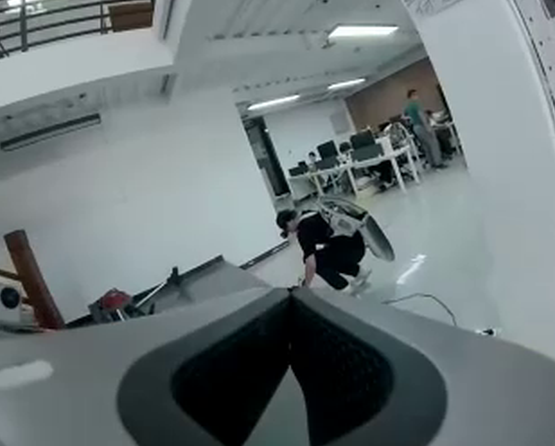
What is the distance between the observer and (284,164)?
4713 millimetres

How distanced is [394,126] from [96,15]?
5.16m

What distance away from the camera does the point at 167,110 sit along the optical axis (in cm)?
378.4

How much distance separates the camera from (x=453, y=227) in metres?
2.84

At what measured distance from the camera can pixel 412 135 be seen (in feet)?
15.84

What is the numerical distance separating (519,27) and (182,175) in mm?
4095

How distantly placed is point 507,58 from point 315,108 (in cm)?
490.3

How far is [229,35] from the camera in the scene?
271.7 centimetres

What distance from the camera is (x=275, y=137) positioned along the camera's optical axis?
464.0 cm

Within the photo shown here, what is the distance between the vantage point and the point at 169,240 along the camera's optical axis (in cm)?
390.9

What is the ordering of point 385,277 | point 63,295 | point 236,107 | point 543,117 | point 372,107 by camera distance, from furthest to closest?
point 372,107, point 236,107, point 63,295, point 385,277, point 543,117

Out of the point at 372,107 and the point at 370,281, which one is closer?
the point at 370,281

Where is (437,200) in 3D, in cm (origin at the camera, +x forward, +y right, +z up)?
(370.7, 240.0, 25.7)

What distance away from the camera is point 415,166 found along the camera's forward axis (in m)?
4.92

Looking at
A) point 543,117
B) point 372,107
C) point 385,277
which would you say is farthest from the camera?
point 372,107

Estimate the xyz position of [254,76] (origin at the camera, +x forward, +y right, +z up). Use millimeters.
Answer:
(4077, -418, 2430)

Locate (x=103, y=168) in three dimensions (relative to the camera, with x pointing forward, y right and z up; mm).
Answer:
(3451, -2485, 679)

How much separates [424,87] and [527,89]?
5.14m

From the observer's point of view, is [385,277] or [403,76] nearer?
[385,277]

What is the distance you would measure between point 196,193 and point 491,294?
12.355 feet

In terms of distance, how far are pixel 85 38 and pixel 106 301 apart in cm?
278.6

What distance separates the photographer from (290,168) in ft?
15.58

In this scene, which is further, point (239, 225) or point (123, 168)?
point (239, 225)
